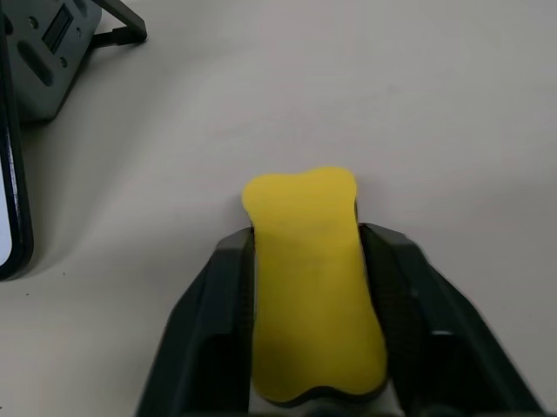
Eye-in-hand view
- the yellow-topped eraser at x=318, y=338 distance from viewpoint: 0.083 m
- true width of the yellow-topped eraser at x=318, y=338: 0.029 m
